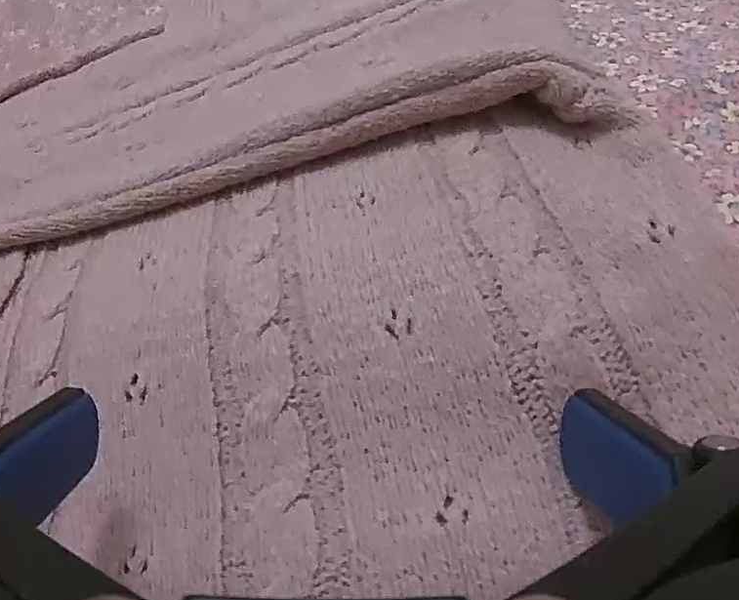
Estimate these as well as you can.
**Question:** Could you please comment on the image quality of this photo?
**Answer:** The image is somewhat soft and grainy, with a pinkish cast, but the knit pattern is still visible.

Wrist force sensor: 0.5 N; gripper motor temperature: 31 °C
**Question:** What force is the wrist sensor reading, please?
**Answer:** 0.5 N

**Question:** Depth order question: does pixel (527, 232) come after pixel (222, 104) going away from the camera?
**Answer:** no

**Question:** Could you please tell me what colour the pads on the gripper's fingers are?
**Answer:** Dark blue

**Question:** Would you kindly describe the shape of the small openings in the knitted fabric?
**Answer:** They are small, roughly oval holes grouped in little clusters.

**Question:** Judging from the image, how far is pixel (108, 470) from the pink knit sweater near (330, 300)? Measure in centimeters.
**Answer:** 6.7 cm

